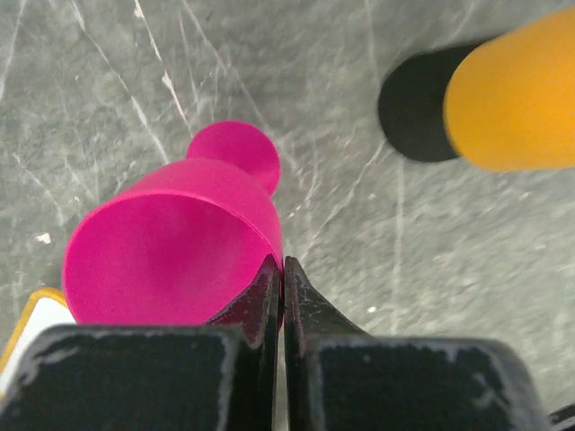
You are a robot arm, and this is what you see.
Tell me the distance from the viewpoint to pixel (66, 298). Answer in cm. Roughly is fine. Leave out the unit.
13
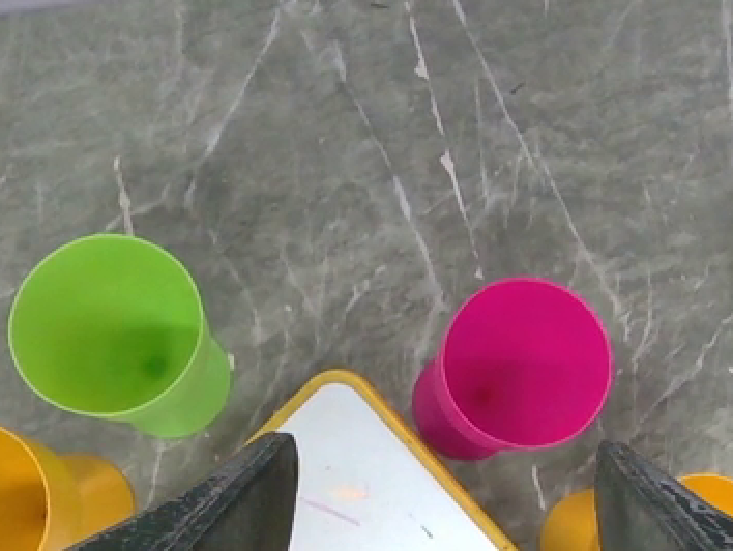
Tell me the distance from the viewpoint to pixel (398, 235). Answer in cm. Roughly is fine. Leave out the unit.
57
